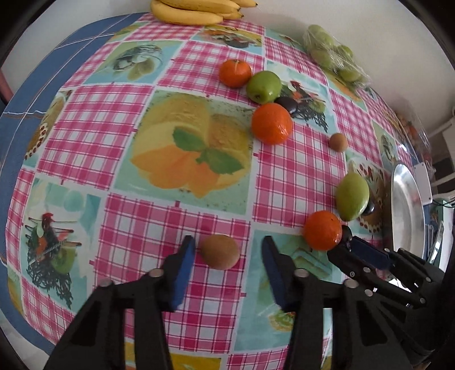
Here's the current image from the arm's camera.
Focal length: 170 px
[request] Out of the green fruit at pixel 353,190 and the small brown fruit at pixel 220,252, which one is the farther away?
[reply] green fruit
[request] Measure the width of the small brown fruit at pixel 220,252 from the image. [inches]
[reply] 1.0
